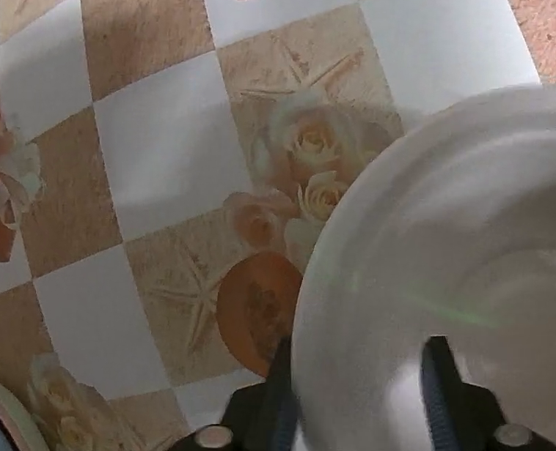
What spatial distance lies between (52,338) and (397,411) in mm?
169

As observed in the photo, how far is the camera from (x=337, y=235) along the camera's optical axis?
0.10m

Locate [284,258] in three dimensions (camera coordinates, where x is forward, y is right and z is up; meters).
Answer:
(0.179, 0.002, -0.013)

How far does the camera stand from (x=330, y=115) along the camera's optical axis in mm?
176

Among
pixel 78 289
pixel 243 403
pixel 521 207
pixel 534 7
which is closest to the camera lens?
pixel 243 403

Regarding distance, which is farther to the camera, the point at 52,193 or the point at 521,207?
the point at 52,193

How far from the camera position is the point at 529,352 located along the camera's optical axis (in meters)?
0.13

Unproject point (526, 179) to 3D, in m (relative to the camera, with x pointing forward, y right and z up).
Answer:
(0.113, 0.069, 0.014)

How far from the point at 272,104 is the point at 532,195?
0.352ft

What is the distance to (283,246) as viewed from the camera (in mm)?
179

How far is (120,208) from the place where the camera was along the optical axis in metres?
0.19

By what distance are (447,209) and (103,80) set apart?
16.4 centimetres

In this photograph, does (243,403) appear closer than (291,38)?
Yes

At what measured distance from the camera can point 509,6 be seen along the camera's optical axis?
0.526 feet

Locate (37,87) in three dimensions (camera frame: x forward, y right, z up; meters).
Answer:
(0.203, -0.128, 0.070)

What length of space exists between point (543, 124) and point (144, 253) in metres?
0.16

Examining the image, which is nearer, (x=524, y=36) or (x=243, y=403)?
(x=243, y=403)

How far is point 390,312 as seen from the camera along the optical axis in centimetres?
12.5

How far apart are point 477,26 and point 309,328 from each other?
0.476ft

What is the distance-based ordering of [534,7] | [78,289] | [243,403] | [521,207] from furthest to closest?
[78,289] > [534,7] > [521,207] > [243,403]

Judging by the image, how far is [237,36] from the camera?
182 mm

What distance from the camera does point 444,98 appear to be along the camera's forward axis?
0.17 meters

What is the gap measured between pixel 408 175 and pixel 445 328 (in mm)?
61
